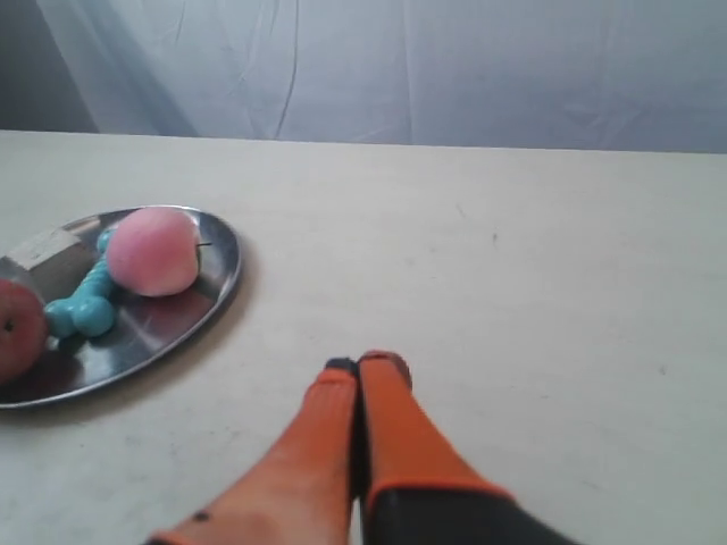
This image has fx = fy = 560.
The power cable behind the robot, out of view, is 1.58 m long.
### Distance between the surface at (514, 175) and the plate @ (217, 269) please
About 322 mm apart.

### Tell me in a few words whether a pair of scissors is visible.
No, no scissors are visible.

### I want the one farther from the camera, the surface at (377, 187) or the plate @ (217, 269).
The surface at (377, 187) is further away.

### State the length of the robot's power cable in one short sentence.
The power cable is 1.58 m long.

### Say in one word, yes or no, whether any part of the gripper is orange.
Yes

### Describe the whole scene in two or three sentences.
A round metal dish sits at the left of a pale tabletop, holding two reddish-pink fruit-like objects, a turquoise object with rounded ends and a pale block. The rest of the table is mostly bare, with a light-coloured sheet-like backdrop behind it. A gripper reaches in from the bottom of the view.

